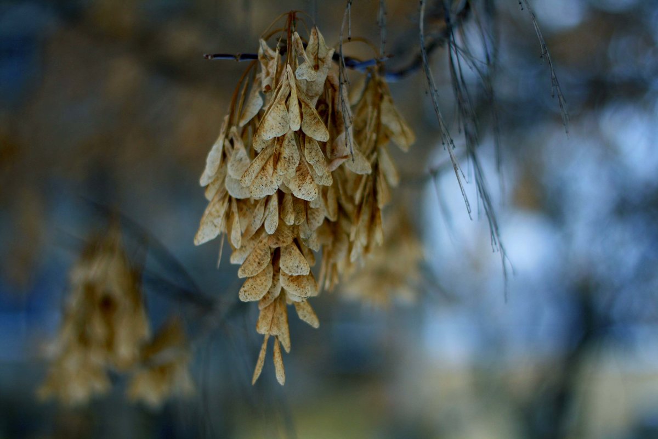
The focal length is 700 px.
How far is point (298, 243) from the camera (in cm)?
29.7
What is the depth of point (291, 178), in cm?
28.0
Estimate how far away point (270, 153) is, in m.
0.285
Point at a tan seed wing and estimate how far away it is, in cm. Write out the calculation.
Location: (214, 155)
Endpoints: (204, 185), (227, 114)
Size in the image = √((227 - 204)² + (185 - 114)²) = 75 px
True size ≈ 3.3 cm
Depth = focal length × true size / size in the image = 700 × 3.3 / 75 = 30.8 cm
